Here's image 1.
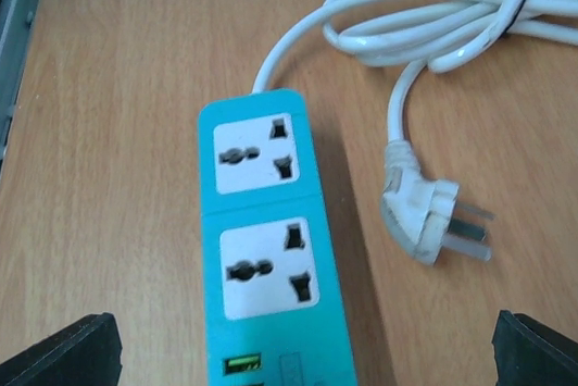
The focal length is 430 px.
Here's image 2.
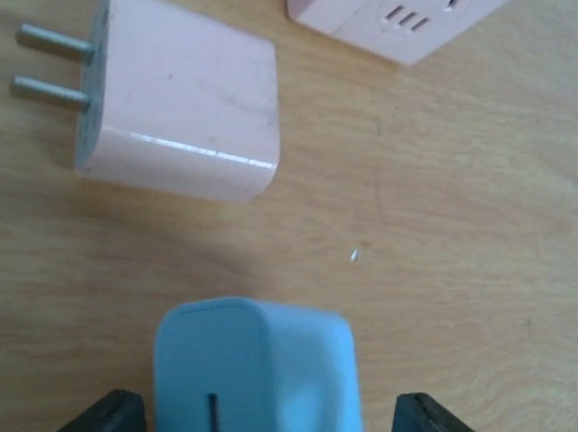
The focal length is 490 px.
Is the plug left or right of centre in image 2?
left
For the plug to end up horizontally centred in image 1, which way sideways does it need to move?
left
